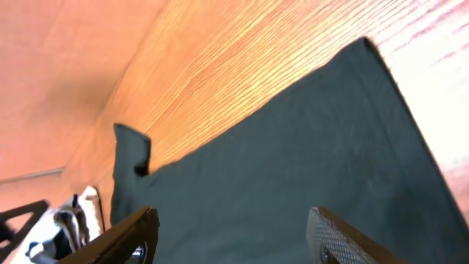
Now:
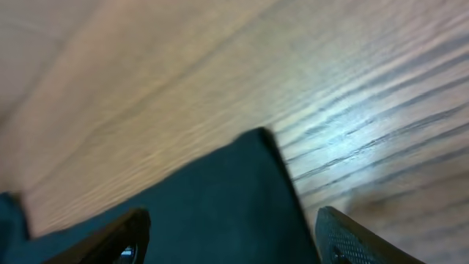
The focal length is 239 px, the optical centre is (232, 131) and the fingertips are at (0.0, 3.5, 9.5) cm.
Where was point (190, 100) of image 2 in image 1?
[288, 31]
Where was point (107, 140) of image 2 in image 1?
[208, 83]
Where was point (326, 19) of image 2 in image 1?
out of view
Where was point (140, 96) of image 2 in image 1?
[237, 38]
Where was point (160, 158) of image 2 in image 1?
[261, 87]
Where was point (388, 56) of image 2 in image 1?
out of view
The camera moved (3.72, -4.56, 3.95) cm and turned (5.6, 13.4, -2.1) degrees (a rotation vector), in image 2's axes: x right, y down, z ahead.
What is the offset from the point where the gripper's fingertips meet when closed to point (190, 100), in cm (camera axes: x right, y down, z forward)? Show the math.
In image 1: (288, 31)
Lens distortion: small
Without the rotation = (288, 31) rotated by (-5.6, -13.4, 2.1) degrees = (233, 61)
Shift in x = 233 − 190 = 43 px
Pixels from centre = 233 − 232 = 1 px
Depth = (focal length × move right − pixels from centre × move ahead) / shift = (239 × 3.72 − 1 × 3.95) / 43 = (889.08 − 3.95) / 43 = 885.13 / 43 = 20.6 cm
Right of the camera = (x − centre x) × depth / focal length = (190 − 232) × 20.6 / 239 = -3.6 cm
Down from the camera = (y − centre y) × depth / focal length = (100 − 131) × 20.6 / 239 = -2.7 cm
From the fingertips = (right, down, depth) − fingertips = (-3.6, -2.7, 20.6) − (0.0, 3.5, 9.5) = (-3.6, -6.2, 11.1) cm
Would the fingertips close on that exact spot? no
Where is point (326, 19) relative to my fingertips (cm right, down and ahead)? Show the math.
In image 1: out of view, so can't triangulate
Depth by eye ≈ 15.2 cm
Right of the camera = (x − centre x) × depth / focal length = (326 − 232) × 15.2 / 239 = 6.0 cm
Down from the camera = (y − centre y) × depth / focal length = (19 − 131) × 15.2 / 239 = -7.1 cm
From the fingertips = (right, down, depth) − fingertips = (6.0, -7.1, 15.2) − (0.0, 3.5, 9.5) = (6.0, -10.6, 5.7) cm
Would the fingertips close on that exact spot? no
